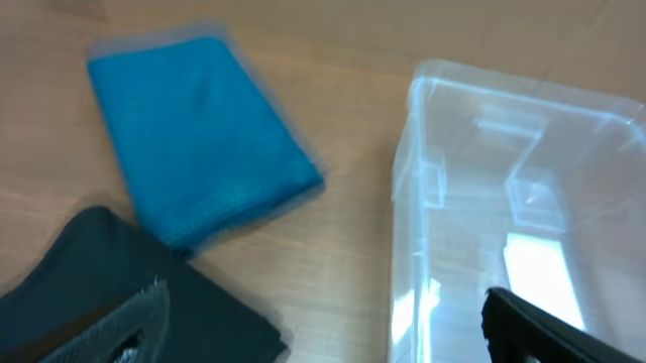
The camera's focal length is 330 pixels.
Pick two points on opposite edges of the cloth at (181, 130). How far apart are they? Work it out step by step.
True size ≈ 20.3 cm
Opposite edges: (119, 159), (265, 91)
Apparent size = √((265 - 119)² + (159 - 91)²) = 161 px
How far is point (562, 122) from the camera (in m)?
0.391
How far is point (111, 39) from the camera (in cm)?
57.4
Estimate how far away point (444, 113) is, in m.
0.409
